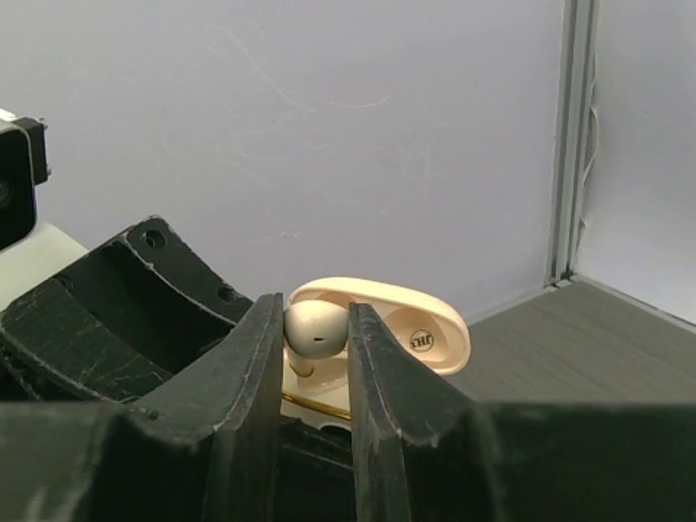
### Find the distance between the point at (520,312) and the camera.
Approximately 767 mm.

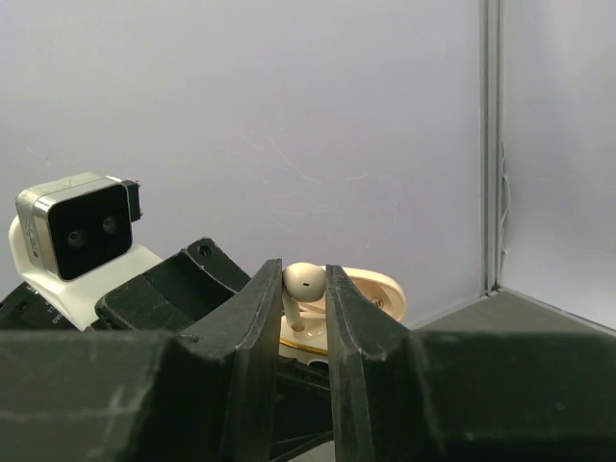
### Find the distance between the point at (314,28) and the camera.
Approximately 571 mm.

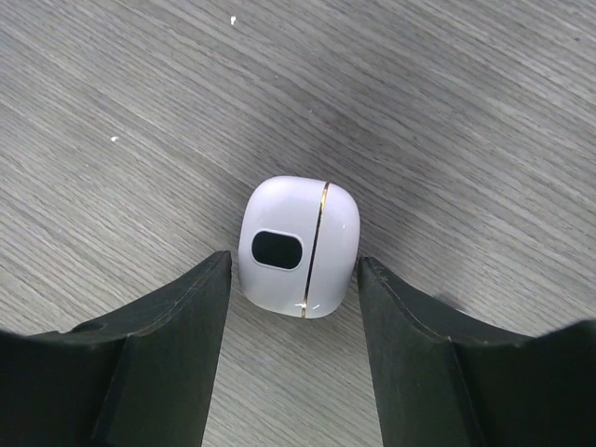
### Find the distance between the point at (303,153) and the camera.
Approximately 150 mm.

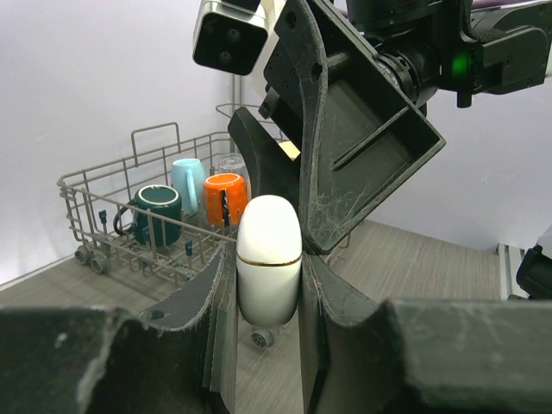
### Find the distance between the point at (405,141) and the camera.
Approximately 157 mm.

